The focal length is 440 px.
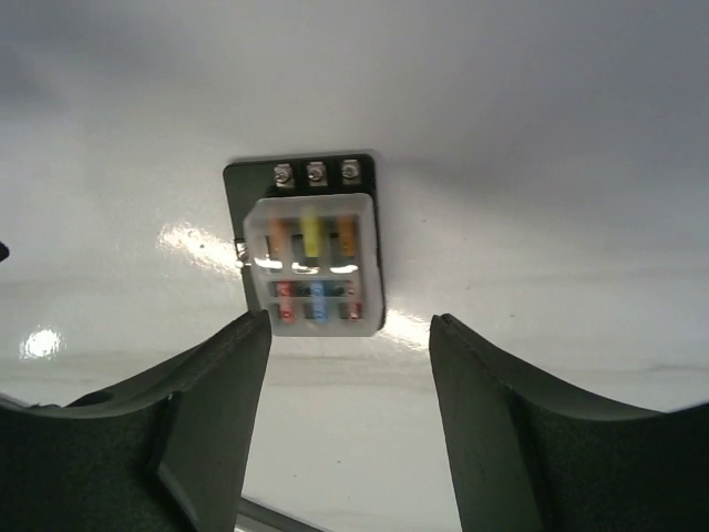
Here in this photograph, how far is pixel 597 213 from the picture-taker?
0.18 m

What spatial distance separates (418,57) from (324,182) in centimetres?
6.3

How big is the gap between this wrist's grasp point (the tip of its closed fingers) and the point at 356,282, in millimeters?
37

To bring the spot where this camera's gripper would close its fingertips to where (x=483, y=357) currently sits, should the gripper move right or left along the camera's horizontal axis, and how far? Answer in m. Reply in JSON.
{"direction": "right", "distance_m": 0.035}

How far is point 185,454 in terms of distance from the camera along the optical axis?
77 mm

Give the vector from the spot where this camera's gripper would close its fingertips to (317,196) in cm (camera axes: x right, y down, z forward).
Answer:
(-1.1, -4.8, 3.2)

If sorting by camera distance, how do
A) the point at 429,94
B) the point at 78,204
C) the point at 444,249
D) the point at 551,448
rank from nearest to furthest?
the point at 551,448 < the point at 429,94 < the point at 444,249 < the point at 78,204

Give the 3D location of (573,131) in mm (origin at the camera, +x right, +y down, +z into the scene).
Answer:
(86, -55, 171)

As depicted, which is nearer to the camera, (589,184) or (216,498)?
(216,498)

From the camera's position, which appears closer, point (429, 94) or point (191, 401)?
point (191, 401)

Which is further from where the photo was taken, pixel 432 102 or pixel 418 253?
pixel 418 253

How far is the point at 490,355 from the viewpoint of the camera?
10.2 cm

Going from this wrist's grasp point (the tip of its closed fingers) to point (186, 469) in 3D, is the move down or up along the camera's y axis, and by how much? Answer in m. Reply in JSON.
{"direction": "down", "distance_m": 0.018}

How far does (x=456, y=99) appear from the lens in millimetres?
174

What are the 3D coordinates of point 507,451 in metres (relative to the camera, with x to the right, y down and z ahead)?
(0.027, 0.033, 0.077)

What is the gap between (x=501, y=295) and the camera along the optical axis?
0.664ft

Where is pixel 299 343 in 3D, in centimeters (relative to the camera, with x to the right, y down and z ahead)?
(-3.1, 3.9, 23.1)

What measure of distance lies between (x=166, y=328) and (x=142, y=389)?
178 mm

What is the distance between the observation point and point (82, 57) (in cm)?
19.3

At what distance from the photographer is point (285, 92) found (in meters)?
0.18

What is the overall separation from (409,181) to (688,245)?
0.394ft

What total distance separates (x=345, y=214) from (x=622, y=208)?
0.378 ft

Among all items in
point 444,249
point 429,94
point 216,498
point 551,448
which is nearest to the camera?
point 551,448

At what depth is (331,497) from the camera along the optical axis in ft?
0.89

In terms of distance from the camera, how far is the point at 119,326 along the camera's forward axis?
9.77 inches

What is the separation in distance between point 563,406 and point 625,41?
0.15 meters

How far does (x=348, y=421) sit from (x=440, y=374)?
5.01 inches
